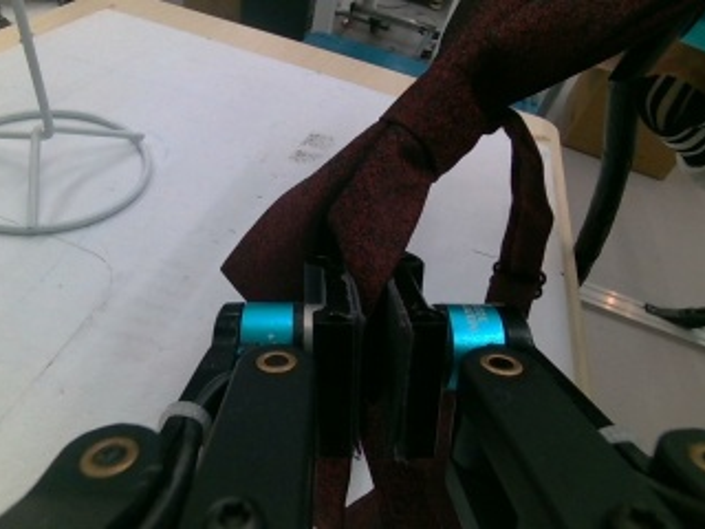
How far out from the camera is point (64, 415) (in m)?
0.20

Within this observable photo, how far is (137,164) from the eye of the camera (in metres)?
0.33

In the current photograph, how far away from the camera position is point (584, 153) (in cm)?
192.0

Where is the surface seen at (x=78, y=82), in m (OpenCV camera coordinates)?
(-0.233, -0.155, 0.384)

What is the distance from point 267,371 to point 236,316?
0.02 metres

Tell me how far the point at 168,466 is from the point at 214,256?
0.24 m

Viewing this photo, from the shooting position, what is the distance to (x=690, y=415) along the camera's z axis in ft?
3.51

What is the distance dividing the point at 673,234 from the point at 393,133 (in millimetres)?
1794

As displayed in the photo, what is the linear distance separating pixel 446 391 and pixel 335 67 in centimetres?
51.5

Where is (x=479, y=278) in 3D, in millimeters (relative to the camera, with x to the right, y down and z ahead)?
(85, 10, 332)

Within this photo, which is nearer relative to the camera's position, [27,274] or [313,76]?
[27,274]

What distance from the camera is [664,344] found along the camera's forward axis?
3.965 feet

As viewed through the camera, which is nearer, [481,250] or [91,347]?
[91,347]

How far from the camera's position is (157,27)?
1.606ft

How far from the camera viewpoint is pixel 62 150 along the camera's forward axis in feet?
1.05

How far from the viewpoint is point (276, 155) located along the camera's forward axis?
0.38 meters

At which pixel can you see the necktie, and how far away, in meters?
(441, 122), 0.088 meters

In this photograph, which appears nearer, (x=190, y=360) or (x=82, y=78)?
(x=190, y=360)
